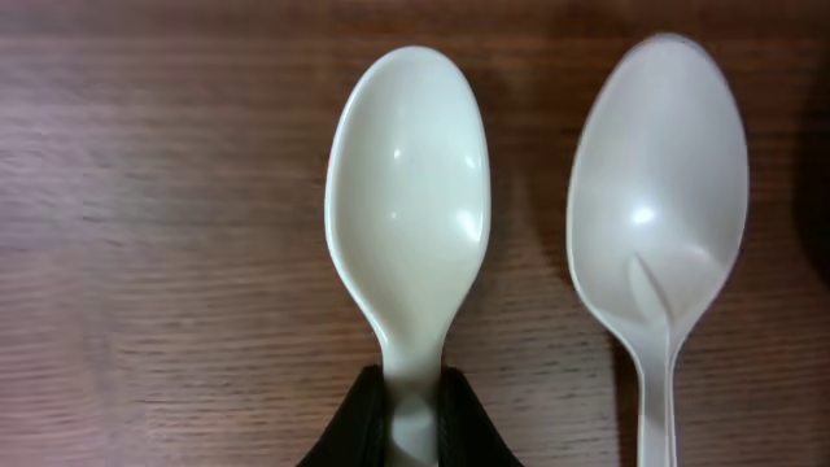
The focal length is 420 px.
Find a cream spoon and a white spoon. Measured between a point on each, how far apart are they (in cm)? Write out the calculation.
Cream spoon: pixel (407, 195), depth ≈ 8.3 cm
White spoon: pixel (659, 222), depth ≈ 8.4 cm
Difference across the image ≈ 5.1 cm
Depth difference = 8.4 - 8.3 = 0.1 cm
Straight-line distance = √(difference across the image² + depth difference²) = √(5.1² + 0.1²) = 5.1 cm
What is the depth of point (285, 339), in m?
0.10
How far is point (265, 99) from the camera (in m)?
0.09
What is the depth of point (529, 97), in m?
0.09
